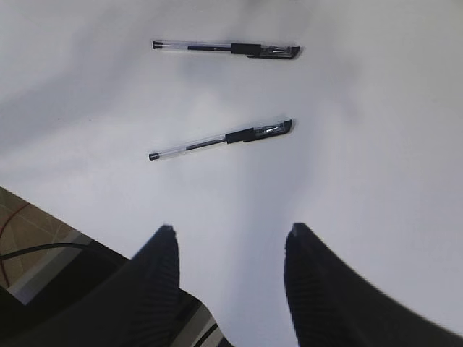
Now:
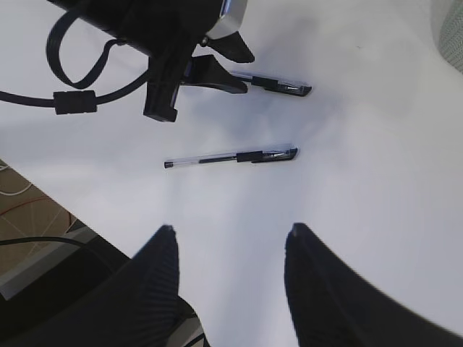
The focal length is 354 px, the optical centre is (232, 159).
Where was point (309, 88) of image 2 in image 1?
[298, 48]
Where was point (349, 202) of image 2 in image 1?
[355, 171]
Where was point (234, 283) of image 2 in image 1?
[240, 273]
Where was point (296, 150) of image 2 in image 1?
[290, 121]
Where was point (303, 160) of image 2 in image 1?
[299, 133]
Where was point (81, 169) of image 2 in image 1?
[63, 173]
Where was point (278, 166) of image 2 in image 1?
[272, 142]
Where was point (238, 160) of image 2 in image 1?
[228, 142]
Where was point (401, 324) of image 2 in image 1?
on the gripper
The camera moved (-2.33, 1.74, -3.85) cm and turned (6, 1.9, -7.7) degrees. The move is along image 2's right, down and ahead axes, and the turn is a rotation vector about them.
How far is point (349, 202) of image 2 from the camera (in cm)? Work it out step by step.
In image 1: (355, 171)
Lens distortion: small
With the camera's turn undone = (355, 171) rotated by (-6, -1.9, 7.7) degrees = (338, 224)
Shift in y = 224 - 202 = 22 px
Pixels from centre = 224 - 159 = 65 px
Depth = (focal length * move down - pixels from centre * move ahead) / shift = (354 * 1.74 - 65 * (-3.85)) / 22 = (615.96 - (-250.25)) / 22 = 866.21 / 22 = 39.4 cm
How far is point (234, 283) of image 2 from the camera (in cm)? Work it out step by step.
In image 1: (240, 273)
Lens distortion: small
With the camera's turn undone = (240, 273) rotated by (-6, -1.9, 7.7) degrees = (210, 315)
Shift in y = 315 - 283 = 32 px
Pixels from centre = 315 - 159 = 156 px
Depth = (focal length * move down - pixels from centre * move ahead) / shift = (354 * 1.74 - 156 * (-3.85)) / 32 = (615.96 - (-600.6)) / 32 = 1216.56 / 32 = 38.0 cm
